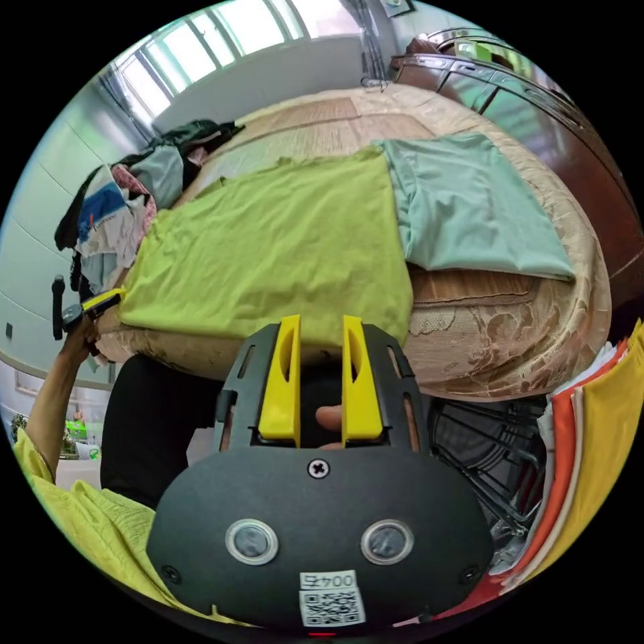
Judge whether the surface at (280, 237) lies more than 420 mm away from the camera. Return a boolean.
False
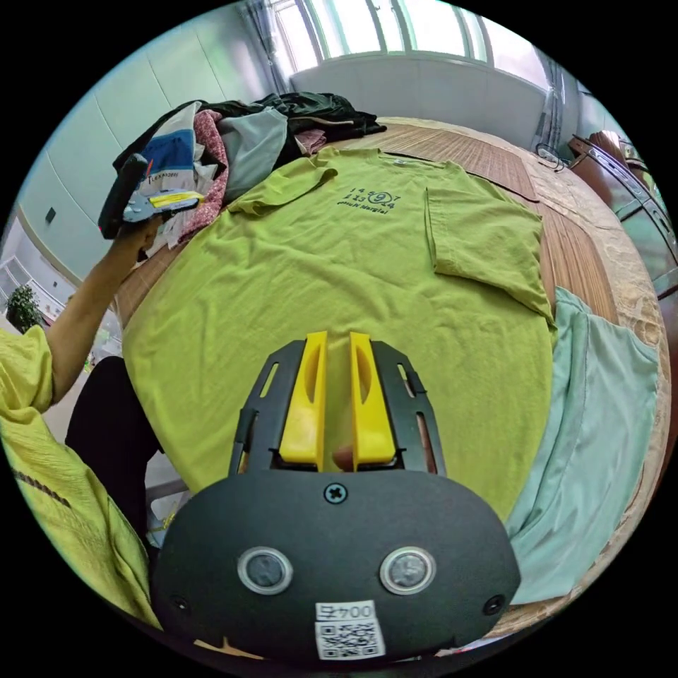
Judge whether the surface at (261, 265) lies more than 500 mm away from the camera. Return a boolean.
False
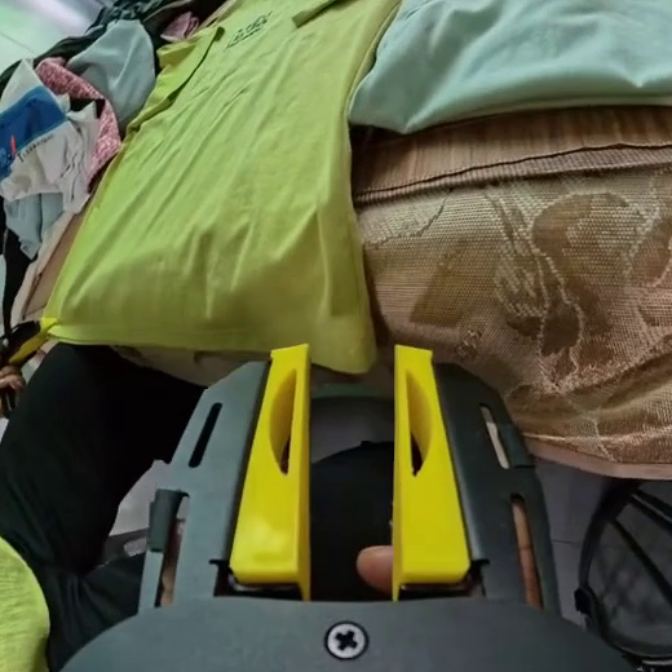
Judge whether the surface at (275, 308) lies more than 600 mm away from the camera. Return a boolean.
False
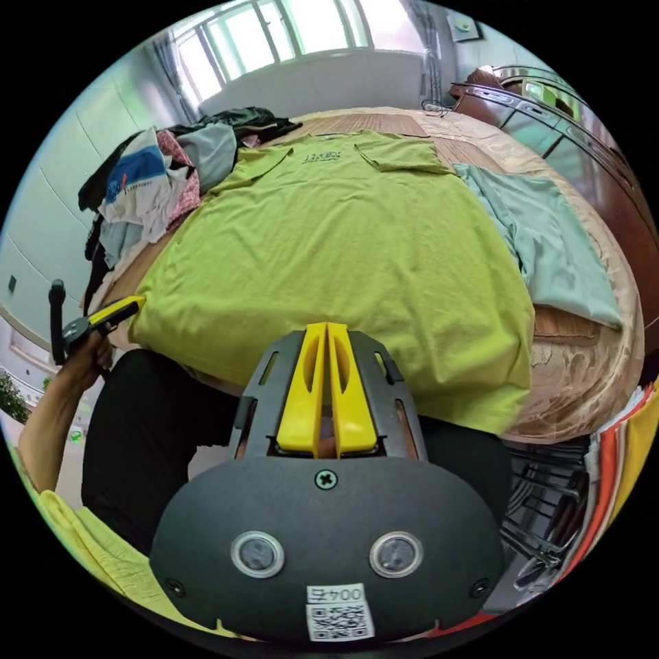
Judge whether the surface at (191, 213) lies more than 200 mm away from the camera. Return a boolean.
True
